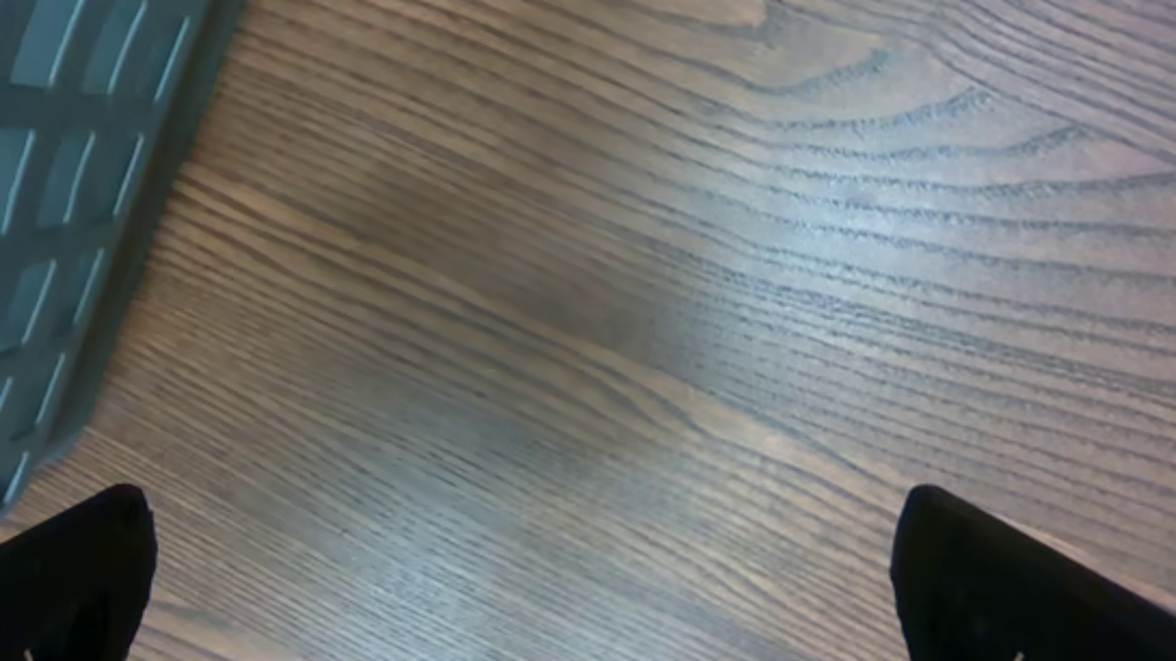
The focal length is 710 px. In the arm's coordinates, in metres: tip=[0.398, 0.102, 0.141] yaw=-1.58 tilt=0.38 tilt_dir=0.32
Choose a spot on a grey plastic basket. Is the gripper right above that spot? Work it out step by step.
Grey plastic basket: at (31, 3)
Where the gripper would land: (566, 333)
Error right in the picture ~ -0.105 m
Error up in the picture ~ 0.084 m
Picture right, in the arm's axes = (cos(yaw), sin(yaw)) = (cos(-1.58), sin(-1.58)) = (-0.009, -1.000)
Picture up, in the arm's axes = (-sin(yaw), cos(yaw)) = (1.000, -0.009)
Move = error right * picture right + error up * picture up = -0.105 * (-0.009, -1.000) + 0.084 * (1.000, -0.009) = (0.085, 0.104) m
Goal = tip + move = (0.398, 0.102) + (0.085, 0.104) = (0.483, 0.206) m
Distance to move = sqrt(0.085**2 + 0.104**2) = 0.134 m
Lined up (within 0.02 m)? 0.134 >= 0.02, so no
